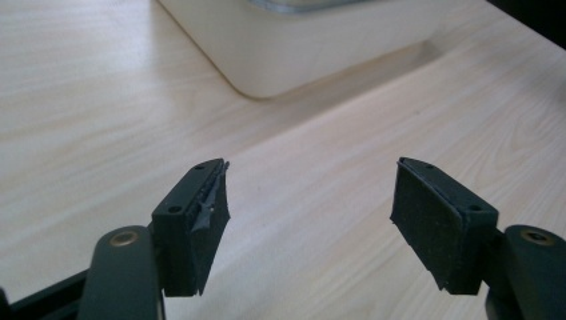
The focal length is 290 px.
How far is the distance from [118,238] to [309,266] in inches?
4.66

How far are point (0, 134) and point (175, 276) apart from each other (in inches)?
6.72

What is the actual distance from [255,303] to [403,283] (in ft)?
0.295

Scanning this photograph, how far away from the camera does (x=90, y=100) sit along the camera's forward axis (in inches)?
7.56

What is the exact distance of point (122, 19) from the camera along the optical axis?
0.803ft

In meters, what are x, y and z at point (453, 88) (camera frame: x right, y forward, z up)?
(0.184, 0.312, 0.078)

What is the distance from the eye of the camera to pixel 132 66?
0.218 metres

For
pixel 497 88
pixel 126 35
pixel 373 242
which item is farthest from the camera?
pixel 497 88

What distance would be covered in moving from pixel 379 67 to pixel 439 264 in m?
0.260

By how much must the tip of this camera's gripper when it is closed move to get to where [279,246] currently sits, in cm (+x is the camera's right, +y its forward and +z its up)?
(-1.2, 5.4, -4.2)

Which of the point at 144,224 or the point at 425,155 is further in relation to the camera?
the point at 425,155

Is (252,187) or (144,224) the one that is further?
(252,187)

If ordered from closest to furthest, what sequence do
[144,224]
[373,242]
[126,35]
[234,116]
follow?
[144,224], [373,242], [234,116], [126,35]

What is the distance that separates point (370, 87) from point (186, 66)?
0.546 ft

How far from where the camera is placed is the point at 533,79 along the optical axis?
1.229 feet

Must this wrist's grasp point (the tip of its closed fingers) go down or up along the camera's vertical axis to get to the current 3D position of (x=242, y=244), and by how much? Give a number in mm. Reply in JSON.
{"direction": "down", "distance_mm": 40}

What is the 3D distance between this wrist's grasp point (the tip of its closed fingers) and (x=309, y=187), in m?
0.082

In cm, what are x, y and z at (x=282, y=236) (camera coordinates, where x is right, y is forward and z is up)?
(-0.1, 17.1, -4.5)

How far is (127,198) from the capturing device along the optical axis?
0.162 m

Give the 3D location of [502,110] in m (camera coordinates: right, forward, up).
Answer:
(0.238, 0.312, 0.055)

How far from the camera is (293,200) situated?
0.186m

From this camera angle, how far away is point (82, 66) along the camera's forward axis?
20.6cm

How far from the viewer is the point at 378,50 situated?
27.7 cm

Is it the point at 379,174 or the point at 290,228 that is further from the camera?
the point at 379,174

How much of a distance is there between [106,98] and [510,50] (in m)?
0.510

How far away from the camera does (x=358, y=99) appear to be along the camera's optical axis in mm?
260

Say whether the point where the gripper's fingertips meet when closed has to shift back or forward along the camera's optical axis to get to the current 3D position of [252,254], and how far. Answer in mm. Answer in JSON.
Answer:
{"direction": "forward", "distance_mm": 48}
